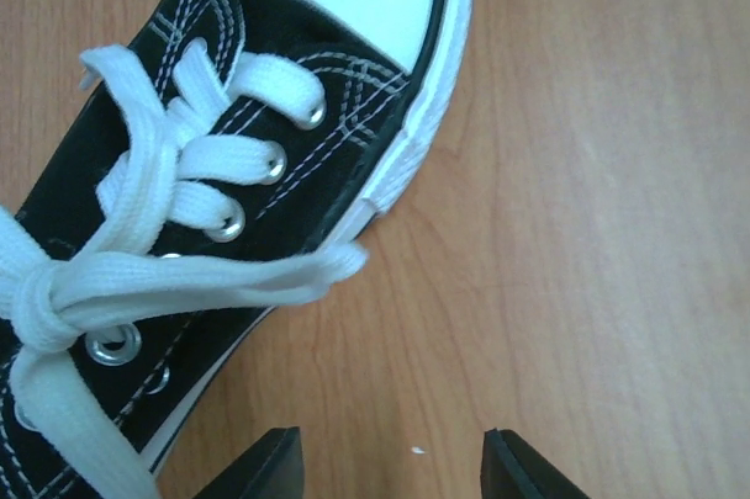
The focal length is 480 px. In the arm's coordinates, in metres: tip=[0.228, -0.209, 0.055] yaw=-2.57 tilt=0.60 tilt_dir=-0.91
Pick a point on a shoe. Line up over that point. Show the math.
Shoe: pixel (264, 120)
Going straight down, the gripper lands at: (404, 430)
Offset right in the picture ≈ -0.028 m
Offset up in the picture ≈ 0.073 m
Picture right, in the arm's axes = (cos(yaw), sin(yaw)) = (cos(-2.57), sin(-2.57)) = (-0.841, -0.541)
Picture up, in the arm's axes = (-sin(yaw), cos(yaw)) = (0.541, -0.841)
Move = offset right * picture right + offset up * picture up = -0.028 * (-0.841, -0.541) + 0.073 * (0.541, -0.841) = (0.063, -0.046) m
Target = tip + move = (0.228, -0.209) + (0.063, -0.046) = (0.291, -0.255) m
Distance to move = sqrt(0.063^2 + (-0.046)^2) = 0.078 m
Lined up to begin with (within 0.02 m)? 0.078 >= 0.02, so no
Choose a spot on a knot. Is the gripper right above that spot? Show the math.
Knot: pixel (40, 327)
Going straight down, the gripper lands at: (404, 430)
Offset right in the picture ≈ -0.066 m
Offset up in the picture ≈ 0.026 m
Picture right, in the arm's axes = (cos(yaw), sin(yaw)) = (cos(-2.57), sin(-2.57)) = (-0.841, -0.541)
Picture up, in the arm's axes = (-sin(yaw), cos(yaw)) = (0.541, -0.841)
Move = offset right * picture right + offset up * picture up = -0.066 * (-0.841, -0.541) + 0.026 * (0.541, -0.841) = (0.070, 0.014) m
Target = tip + move = (0.228, -0.209) + (0.070, 0.014) = (0.298, -0.195) m
Distance to move = sqrt(0.070^2 + 0.014^2) = 0.071 m
Lined up (within 0.02 m)? 0.071 >= 0.02, so no
